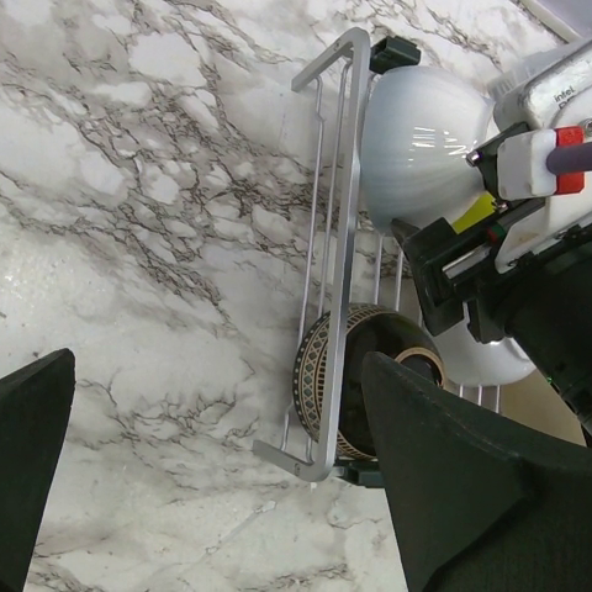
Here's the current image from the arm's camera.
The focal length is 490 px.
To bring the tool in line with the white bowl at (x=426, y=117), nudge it right.
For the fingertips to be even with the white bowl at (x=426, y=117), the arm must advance 19 centimeters.
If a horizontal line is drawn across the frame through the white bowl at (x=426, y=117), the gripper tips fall below it.
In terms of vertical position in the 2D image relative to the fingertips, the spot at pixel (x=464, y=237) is further up.
